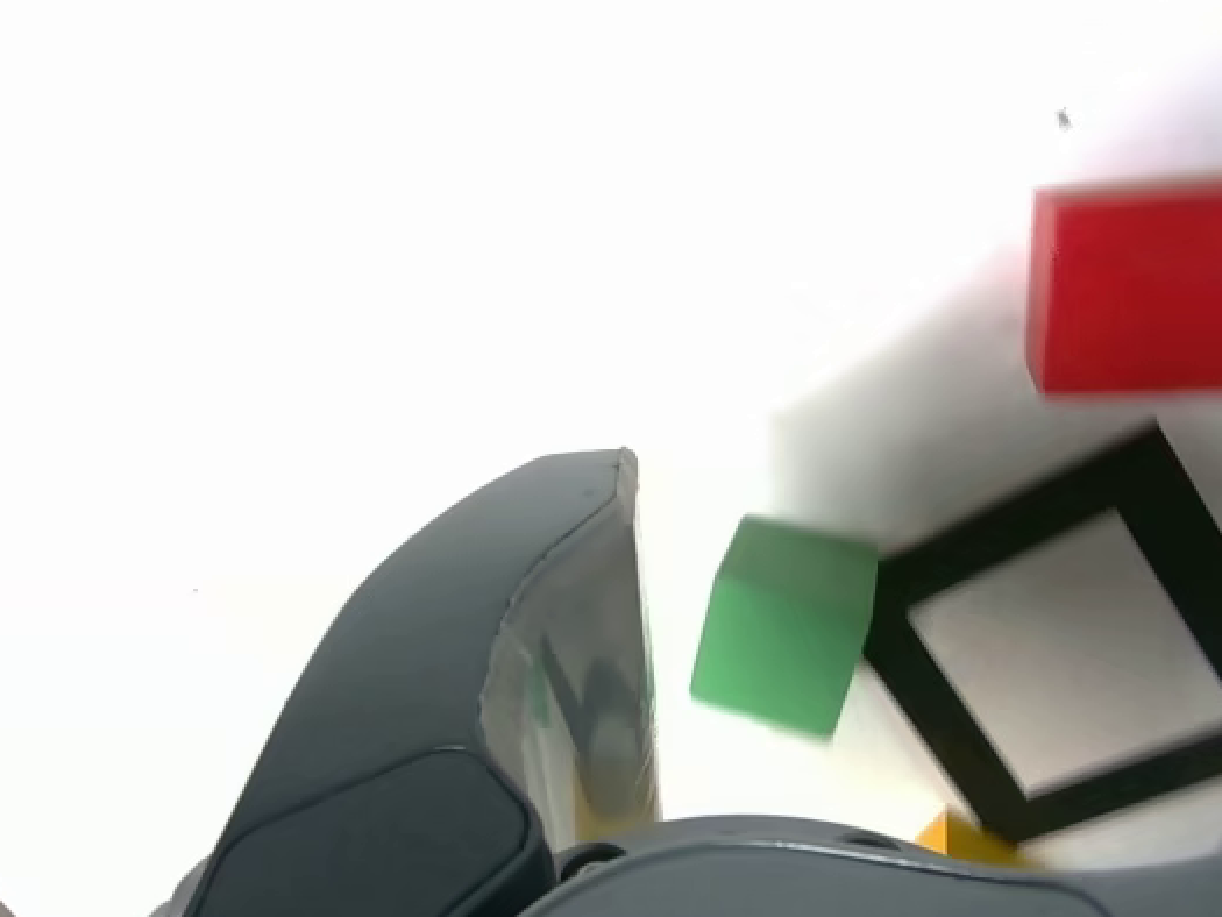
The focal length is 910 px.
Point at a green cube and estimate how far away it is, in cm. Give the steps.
Pixel: (780, 624)
Edge pixels: (763, 720), (809, 530)
Size in pixels = √((809 − 763)² + (720 − 530)²) = 195 px
Actual size ≈ 5.4 cm
Distance from the camera = focal length × actual size ÷ size in pixels = 910 × 5.4 ÷ 195 = 25.2 cm
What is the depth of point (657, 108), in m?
0.226
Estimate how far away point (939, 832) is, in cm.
28.5
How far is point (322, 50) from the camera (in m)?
0.243
